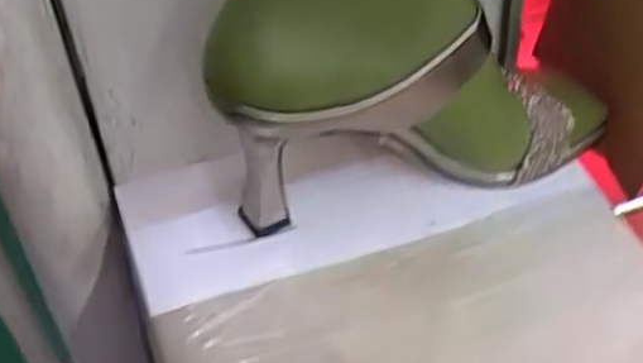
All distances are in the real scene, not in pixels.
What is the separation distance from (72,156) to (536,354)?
23.9 centimetres

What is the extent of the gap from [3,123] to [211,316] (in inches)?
5.02

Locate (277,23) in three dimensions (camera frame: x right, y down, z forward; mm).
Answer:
(-17, -64, 338)

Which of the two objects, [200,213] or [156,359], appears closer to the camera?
[156,359]

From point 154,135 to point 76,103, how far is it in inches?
1.79

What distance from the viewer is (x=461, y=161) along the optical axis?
44.4 centimetres

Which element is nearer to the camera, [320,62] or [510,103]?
[320,62]

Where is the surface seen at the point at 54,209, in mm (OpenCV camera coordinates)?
(-129, 13, 429)

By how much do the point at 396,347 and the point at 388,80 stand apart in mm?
122

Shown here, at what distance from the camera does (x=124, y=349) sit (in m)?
0.489

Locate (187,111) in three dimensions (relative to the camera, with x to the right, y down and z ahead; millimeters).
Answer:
(-67, -35, 434)

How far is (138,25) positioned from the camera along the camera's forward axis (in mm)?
444

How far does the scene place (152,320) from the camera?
1.315ft

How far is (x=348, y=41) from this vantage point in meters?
0.356

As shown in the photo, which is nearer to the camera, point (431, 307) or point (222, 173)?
point (431, 307)

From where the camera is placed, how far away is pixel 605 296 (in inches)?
15.75

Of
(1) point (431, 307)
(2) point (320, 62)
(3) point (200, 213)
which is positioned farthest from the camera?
(3) point (200, 213)

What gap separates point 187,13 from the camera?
1.401 ft

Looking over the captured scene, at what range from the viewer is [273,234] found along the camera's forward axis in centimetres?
43.4

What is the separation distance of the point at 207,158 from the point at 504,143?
0.533 ft

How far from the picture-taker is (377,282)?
1.343ft

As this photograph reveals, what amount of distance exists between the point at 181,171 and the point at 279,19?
157 mm

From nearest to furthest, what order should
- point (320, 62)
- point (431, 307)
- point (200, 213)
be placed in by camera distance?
point (320, 62), point (431, 307), point (200, 213)
